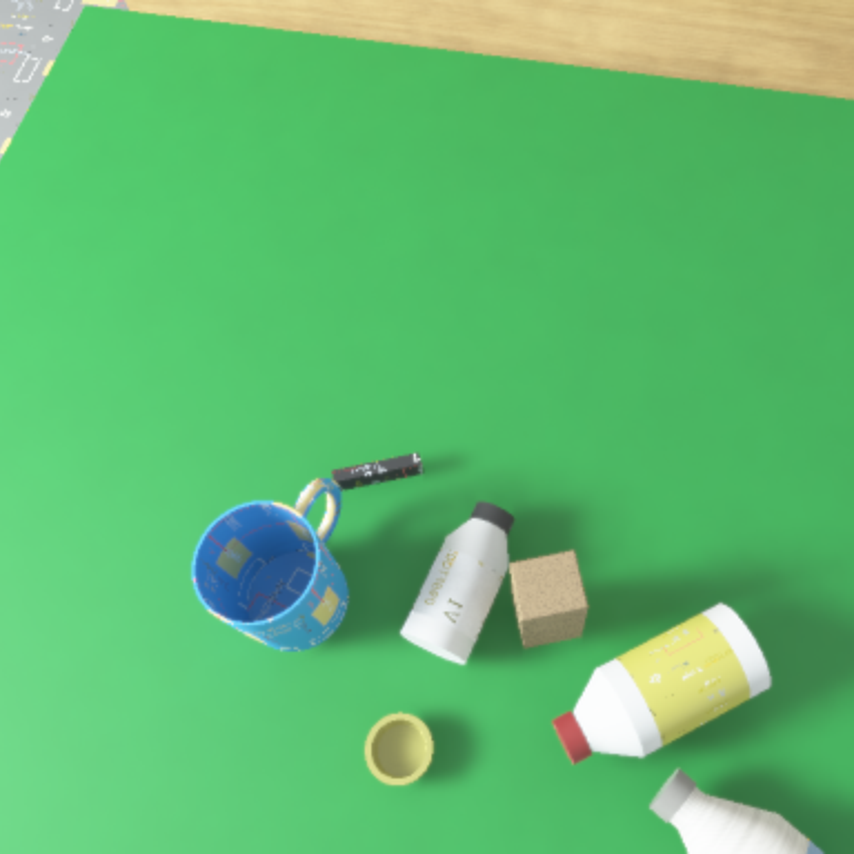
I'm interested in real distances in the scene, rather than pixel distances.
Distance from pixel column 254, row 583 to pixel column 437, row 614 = 0.149 meters
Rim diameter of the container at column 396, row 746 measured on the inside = 0.036 meters
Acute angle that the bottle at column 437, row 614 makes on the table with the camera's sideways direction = 64°
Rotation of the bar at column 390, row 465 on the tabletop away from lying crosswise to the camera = 10°
